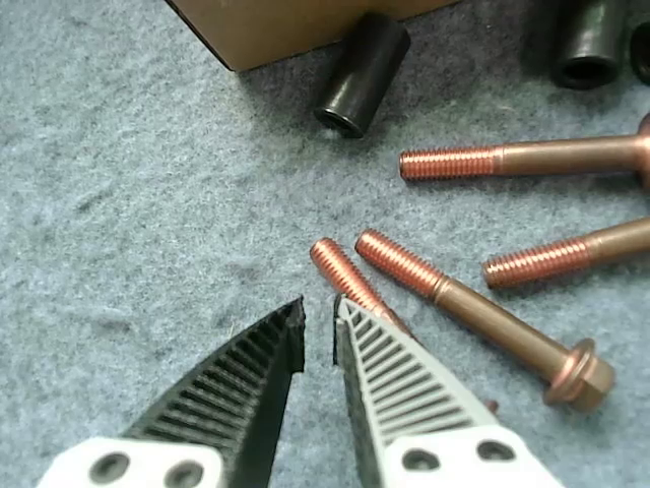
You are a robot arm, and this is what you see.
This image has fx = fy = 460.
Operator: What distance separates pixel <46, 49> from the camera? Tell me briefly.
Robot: About 189 mm.
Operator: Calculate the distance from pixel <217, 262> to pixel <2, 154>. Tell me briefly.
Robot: 108 mm or so.
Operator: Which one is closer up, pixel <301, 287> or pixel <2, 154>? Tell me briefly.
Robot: I'd say pixel <301, 287>.
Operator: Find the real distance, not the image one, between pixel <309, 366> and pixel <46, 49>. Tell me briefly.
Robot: Close to 168 mm.
